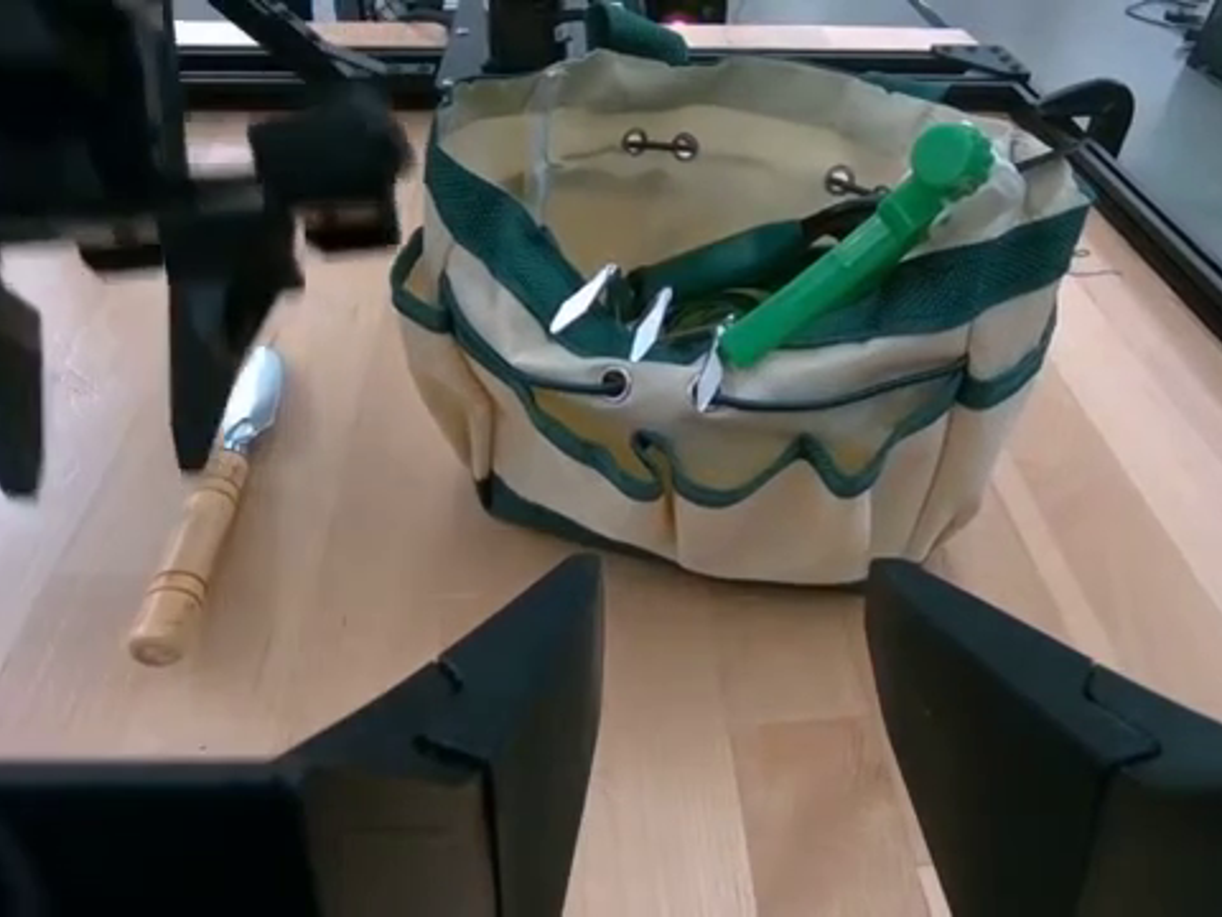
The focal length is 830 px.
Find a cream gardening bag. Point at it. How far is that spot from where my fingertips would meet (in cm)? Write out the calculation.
Where the fingertips would meet: at (749, 600), depth ≈ 10.9 cm
Cream gardening bag: at (800, 482), depth ≈ 23.4 cm
Forward = object depth - fingertip depth = 23.4 - 10.9 = 12.5 cm
Right of the fingertips ≈ 2.7 cm
Down from the fingertips ≈ -1.2 cm
Total distance = √(forward² + right² + down²) = √(12.5² + 2.7² + (-1.2)²) = 12.8 cm
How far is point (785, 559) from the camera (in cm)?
26.2
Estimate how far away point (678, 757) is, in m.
0.253
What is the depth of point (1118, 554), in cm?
31.9
